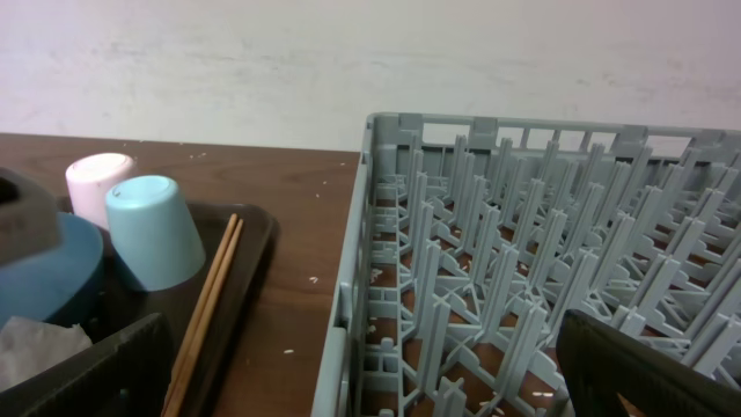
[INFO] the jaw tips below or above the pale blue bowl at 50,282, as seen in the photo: below
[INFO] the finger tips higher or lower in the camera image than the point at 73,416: higher
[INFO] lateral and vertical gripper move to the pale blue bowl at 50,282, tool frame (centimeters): left by 27.8 / down by 12.3
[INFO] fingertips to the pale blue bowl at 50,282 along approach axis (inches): 7.6
